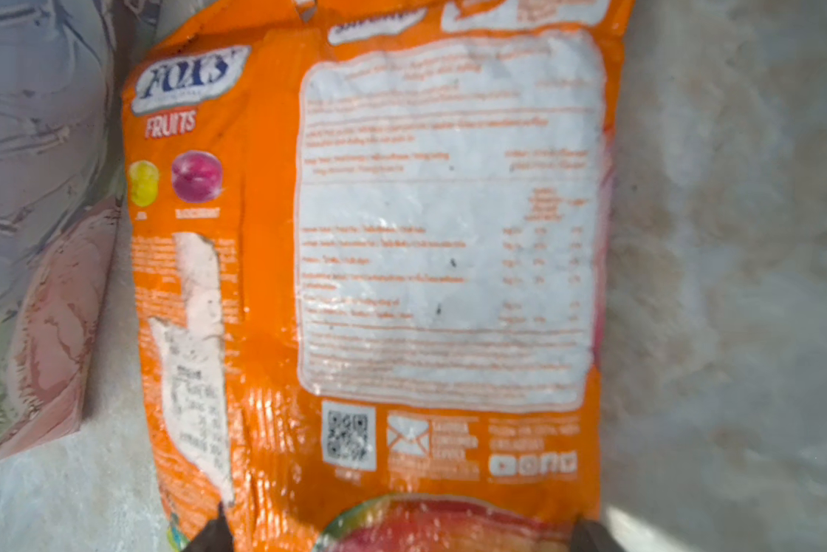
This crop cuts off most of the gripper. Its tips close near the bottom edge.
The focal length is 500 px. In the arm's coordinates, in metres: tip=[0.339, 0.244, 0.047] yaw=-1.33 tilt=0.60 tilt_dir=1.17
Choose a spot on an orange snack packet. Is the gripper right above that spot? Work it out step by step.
Orange snack packet: pixel (369, 122)
Where the gripper would land: (397, 550)
Gap right in the image ≈ -0.006 m
Gap up in the image ≈ 0.075 m
Image right, in the arm's axes = (cos(yaw), sin(yaw)) = (cos(-1.33), sin(-1.33)) = (0.238, -0.971)
Image up, in the arm's axes = (-sin(yaw), cos(yaw)) = (0.971, 0.238)
Move = gap right × image right + gap up × image up = -0.006 × (0.238, -0.971) + 0.075 × (0.971, 0.238) = (0.071, 0.024) m
Target = tip + move = (0.339, 0.244) + (0.071, 0.024) = (0.410, 0.268) m
Distance to move = √(0.071² + 0.024²) = 0.075 m
Lined up (within 0.02 m)? 0.075 ≥ 0.02, so no
